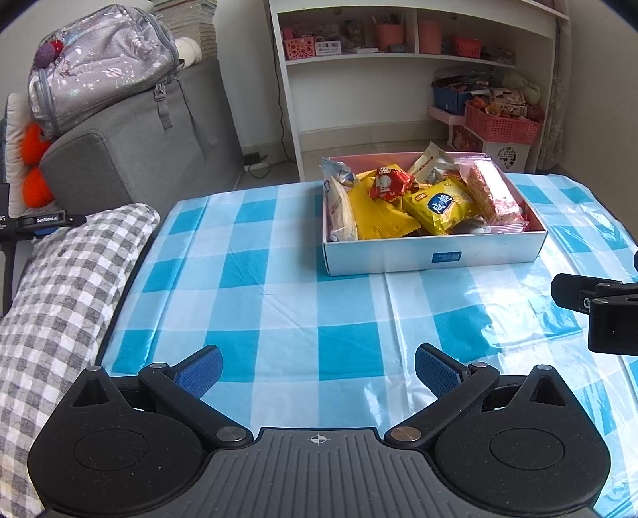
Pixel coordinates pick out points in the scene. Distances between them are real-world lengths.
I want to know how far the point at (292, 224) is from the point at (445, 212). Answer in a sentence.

The point at (445, 212) lies at a distance from the point at (292, 224) of about 19 cm.

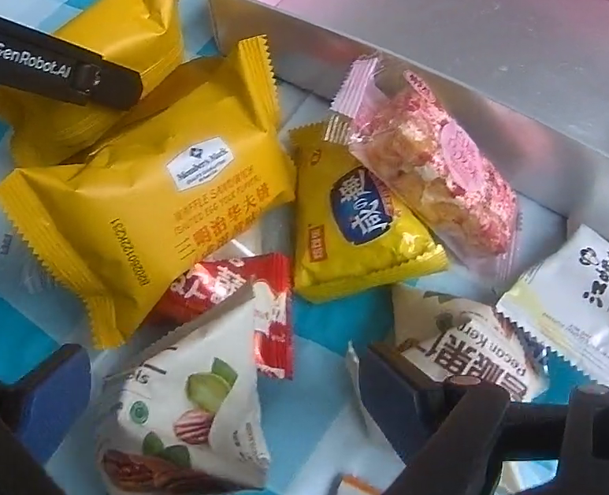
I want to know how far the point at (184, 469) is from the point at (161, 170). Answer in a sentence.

The point at (161, 170) lies at a distance from the point at (184, 469) of about 9 cm.

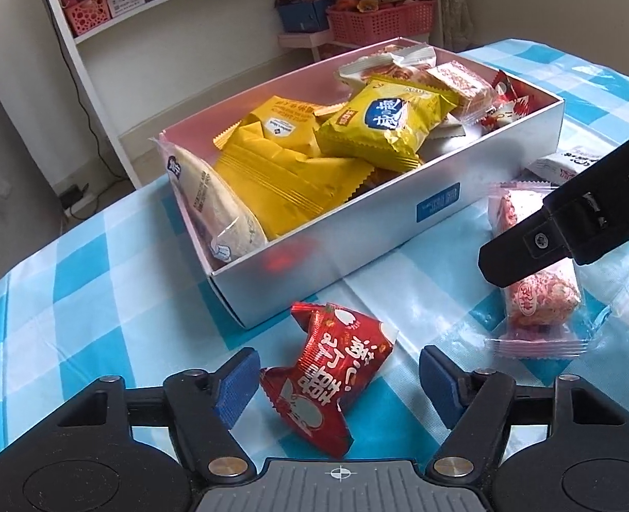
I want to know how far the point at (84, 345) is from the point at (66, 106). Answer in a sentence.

The point at (66, 106) lies at a distance from the point at (84, 345) of about 98 cm.

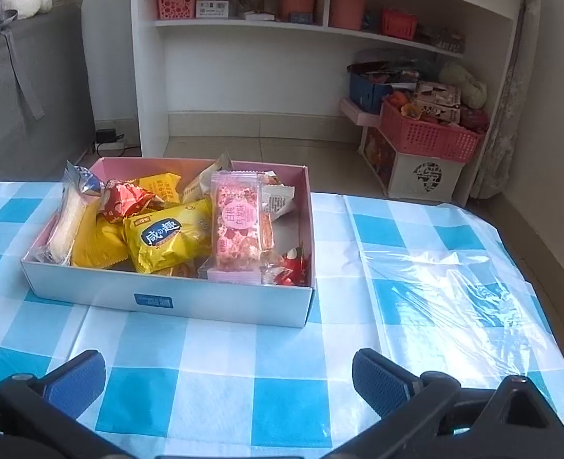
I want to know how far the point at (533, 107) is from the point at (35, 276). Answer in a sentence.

The point at (35, 276) lies at a distance from the point at (533, 107) of about 119 cm.

